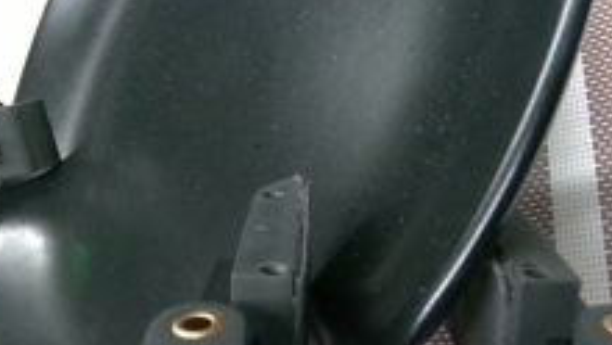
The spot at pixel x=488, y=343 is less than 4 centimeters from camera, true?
no
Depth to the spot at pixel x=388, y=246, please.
about 9.2 centimeters
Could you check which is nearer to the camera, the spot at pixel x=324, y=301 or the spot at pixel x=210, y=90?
the spot at pixel x=324, y=301
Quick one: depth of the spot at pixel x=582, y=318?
about 6.8 centimeters
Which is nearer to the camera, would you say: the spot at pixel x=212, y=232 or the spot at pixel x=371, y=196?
the spot at pixel x=371, y=196
